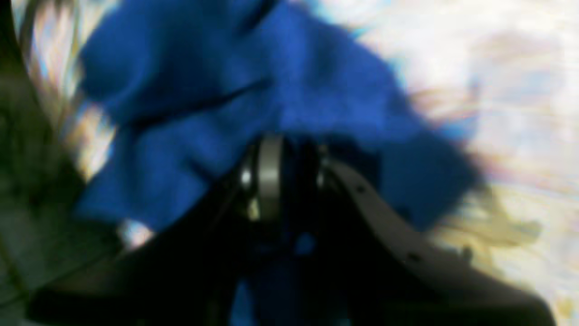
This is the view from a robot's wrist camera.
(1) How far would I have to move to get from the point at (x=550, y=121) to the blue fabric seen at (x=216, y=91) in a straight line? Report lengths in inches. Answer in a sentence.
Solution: The estimated distance from the blue fabric seen at (x=216, y=91) to the point at (x=550, y=121) is 7.3in.
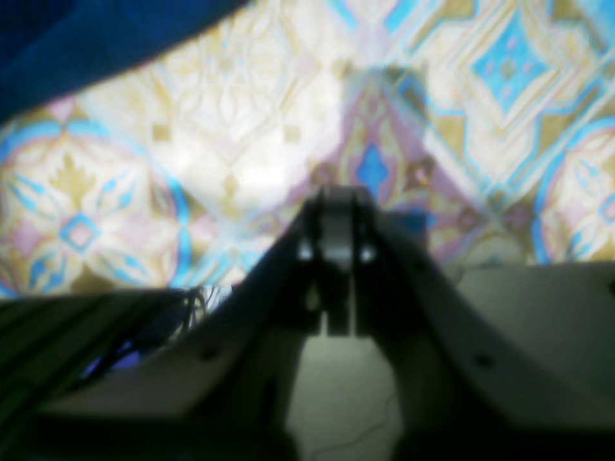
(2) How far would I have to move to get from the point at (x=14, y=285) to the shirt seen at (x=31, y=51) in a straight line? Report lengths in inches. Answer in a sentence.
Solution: The estimated distance from the shirt seen at (x=31, y=51) to the point at (x=14, y=285) is 3.7in.
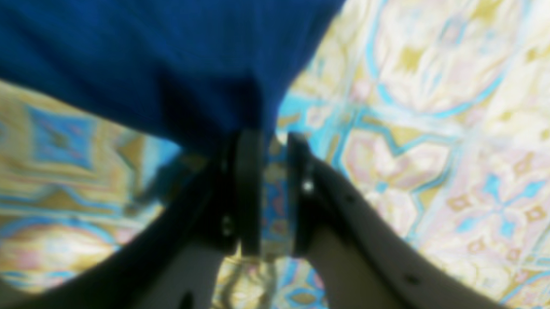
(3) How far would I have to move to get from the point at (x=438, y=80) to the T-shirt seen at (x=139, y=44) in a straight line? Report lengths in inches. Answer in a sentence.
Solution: The estimated distance from the T-shirt seen at (x=139, y=44) to the point at (x=438, y=80) is 6.0in.
